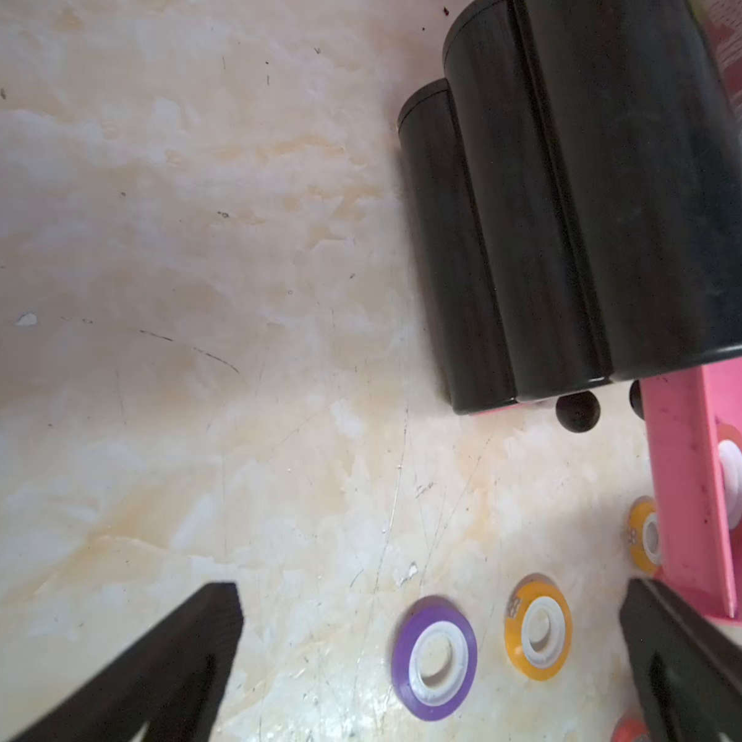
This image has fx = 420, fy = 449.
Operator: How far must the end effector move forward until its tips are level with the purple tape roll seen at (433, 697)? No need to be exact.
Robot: I'd say 3 in.
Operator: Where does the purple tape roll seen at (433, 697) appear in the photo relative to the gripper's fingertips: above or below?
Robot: In the photo, the purple tape roll seen at (433, 697) is below the gripper's fingertips.
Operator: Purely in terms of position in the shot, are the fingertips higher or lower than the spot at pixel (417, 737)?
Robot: In the shot, the fingertips appear higher than the spot at pixel (417, 737).
